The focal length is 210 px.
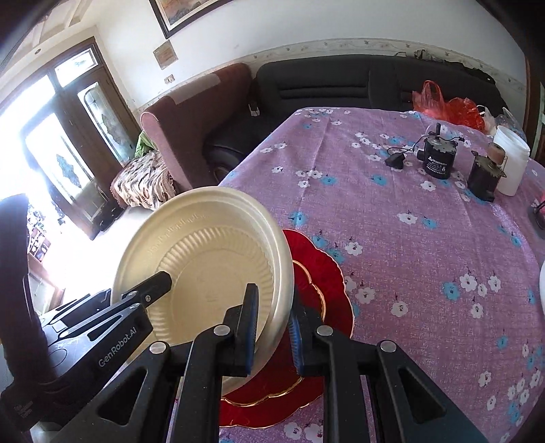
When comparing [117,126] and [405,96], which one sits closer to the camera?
[405,96]

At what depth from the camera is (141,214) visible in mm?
1997

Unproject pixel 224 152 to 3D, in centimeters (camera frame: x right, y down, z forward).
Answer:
(-27.2, -51.0, 120.3)

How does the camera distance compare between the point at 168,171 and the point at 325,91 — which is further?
the point at 168,171

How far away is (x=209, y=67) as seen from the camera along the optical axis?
4.855ft

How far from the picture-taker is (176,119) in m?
1.010

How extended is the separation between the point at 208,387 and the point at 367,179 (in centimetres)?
33.6

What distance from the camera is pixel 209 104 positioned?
1159 mm

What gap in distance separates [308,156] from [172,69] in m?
2.357

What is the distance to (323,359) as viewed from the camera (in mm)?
65

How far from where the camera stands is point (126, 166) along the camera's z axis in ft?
6.870

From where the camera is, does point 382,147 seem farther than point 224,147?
No

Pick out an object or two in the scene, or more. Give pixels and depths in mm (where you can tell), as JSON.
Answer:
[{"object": "red plates", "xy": [320, 290], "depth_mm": 185}, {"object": "red bag", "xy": [453, 106]}, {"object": "white jar", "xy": [511, 164]}, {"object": "cream plate", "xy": [204, 259], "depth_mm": 175}]

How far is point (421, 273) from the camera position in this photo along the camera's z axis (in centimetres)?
18.9

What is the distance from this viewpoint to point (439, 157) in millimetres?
235

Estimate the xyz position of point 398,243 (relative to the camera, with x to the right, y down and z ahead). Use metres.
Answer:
(0.157, 0.010, 0.220)

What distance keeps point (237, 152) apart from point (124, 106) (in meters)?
2.562

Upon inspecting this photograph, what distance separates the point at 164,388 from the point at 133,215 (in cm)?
254.2
